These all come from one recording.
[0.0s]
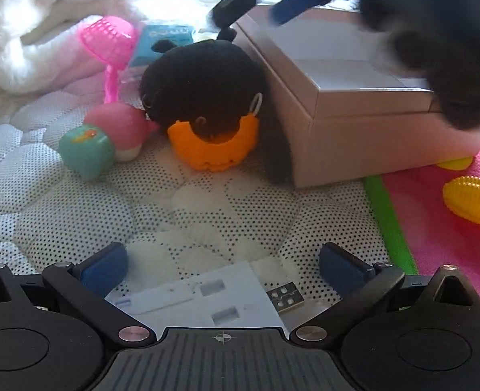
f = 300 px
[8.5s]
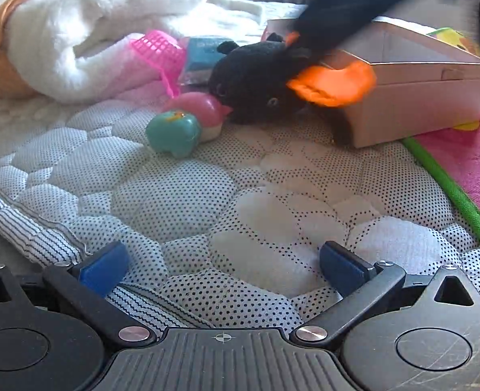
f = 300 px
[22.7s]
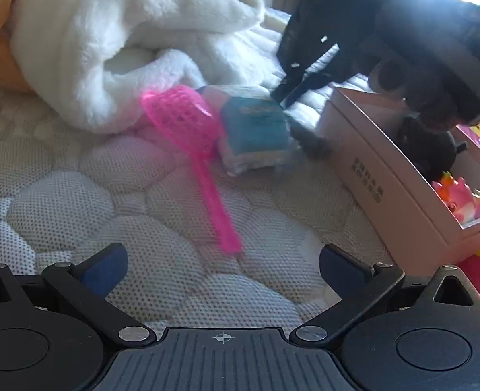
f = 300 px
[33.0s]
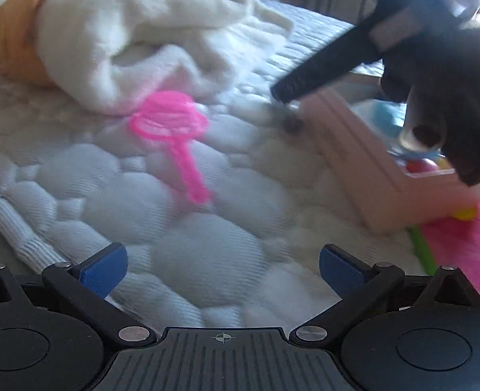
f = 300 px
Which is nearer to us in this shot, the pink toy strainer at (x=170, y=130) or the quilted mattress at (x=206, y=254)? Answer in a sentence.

It's the quilted mattress.

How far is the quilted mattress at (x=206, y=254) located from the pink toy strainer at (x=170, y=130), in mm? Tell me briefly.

About 139 millimeters apart.

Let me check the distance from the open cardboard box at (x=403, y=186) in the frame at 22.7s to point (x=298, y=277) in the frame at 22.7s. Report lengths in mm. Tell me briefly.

~111 millimeters

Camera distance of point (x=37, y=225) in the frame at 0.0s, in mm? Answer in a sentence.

That's 152 millimeters.

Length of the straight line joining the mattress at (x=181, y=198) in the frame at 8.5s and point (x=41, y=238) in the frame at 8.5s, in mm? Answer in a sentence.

The distance is about 90 millimeters.

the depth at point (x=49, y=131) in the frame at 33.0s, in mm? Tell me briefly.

About 267 millimeters.

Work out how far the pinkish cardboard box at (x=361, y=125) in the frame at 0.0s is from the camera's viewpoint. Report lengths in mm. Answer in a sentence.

It's 158 millimeters away.

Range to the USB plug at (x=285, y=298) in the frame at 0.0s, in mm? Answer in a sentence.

It's about 139 millimeters away.

